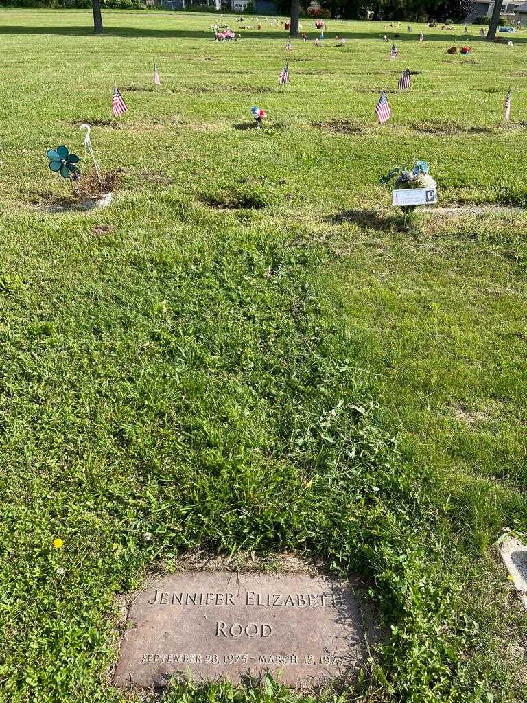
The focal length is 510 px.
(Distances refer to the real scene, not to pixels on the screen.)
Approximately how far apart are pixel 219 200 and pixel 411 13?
49.2 meters

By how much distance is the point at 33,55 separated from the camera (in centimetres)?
1772

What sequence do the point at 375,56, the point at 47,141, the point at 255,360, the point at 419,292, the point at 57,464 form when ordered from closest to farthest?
the point at 57,464 < the point at 255,360 < the point at 419,292 < the point at 47,141 < the point at 375,56

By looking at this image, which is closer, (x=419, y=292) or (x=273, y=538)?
(x=273, y=538)

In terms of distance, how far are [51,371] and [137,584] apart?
181 centimetres

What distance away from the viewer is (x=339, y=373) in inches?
142

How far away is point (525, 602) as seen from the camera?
2.31 metres

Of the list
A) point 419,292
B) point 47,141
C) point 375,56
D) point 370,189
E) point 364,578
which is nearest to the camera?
point 364,578

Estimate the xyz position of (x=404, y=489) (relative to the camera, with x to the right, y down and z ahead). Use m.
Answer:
(0.77, 0.76, 2.79)

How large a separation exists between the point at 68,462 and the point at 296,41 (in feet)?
85.0

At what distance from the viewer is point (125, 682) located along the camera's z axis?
208cm

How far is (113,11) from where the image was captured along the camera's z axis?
45.4 m

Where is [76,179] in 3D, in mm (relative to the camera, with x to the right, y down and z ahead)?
(-2193, -2016, 5980)

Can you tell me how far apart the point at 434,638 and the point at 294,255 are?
3.64 metres

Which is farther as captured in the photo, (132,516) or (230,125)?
(230,125)

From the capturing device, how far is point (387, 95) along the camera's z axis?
40.2 ft

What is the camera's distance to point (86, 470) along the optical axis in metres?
2.93

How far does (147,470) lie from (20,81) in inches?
554

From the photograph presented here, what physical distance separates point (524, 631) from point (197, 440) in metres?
1.90

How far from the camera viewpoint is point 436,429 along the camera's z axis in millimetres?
3166

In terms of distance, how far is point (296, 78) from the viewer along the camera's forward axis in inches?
559

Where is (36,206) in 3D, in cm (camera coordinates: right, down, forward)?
(-280, -178, 627)

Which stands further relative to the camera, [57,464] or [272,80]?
[272,80]
